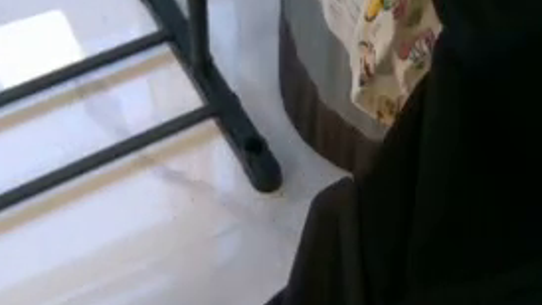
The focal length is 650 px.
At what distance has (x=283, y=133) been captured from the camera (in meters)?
0.907

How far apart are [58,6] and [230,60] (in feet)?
0.868

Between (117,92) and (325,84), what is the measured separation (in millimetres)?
331

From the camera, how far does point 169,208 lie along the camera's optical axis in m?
0.831

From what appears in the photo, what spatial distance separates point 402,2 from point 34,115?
1.983 ft

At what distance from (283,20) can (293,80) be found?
7.5 cm

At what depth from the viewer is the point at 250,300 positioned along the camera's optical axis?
0.776 meters

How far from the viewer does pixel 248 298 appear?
0.777 metres

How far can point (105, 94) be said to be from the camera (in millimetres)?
910

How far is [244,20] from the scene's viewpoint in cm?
100.2

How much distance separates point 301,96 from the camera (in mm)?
825

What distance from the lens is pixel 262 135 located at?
90.6 cm

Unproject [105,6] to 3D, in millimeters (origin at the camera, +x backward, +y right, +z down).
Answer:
(-989, -243, -212)

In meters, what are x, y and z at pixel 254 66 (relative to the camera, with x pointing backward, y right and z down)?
(-0.960, -0.023, -0.123)

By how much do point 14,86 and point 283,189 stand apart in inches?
15.07

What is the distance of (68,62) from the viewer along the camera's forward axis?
93.1 centimetres

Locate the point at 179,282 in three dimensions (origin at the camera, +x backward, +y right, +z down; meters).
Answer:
(-0.782, -0.112, 0.160)

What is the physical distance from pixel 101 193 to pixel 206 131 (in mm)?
163
